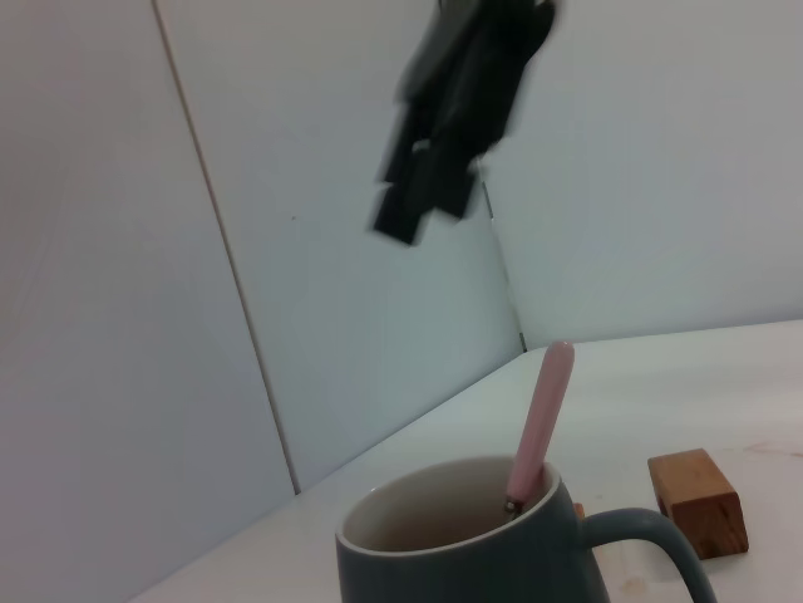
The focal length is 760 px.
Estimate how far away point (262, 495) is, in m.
0.55
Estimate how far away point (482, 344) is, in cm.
78.4
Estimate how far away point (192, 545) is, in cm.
50.2
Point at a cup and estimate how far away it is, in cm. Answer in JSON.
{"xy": [477, 554], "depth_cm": 20.8}
